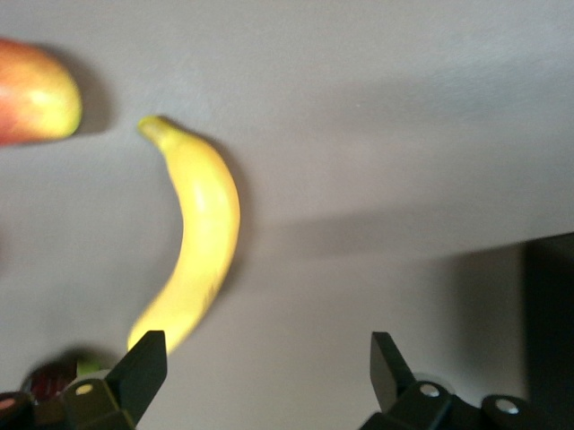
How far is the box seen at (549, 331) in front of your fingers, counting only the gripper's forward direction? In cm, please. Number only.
7.7
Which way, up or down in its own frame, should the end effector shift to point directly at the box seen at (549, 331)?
down
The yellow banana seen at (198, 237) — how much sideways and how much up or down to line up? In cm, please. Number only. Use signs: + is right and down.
(-5.2, -4.3)
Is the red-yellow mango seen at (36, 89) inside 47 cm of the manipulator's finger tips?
Yes
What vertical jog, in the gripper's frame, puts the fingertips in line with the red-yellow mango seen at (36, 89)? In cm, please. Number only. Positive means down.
-13.5
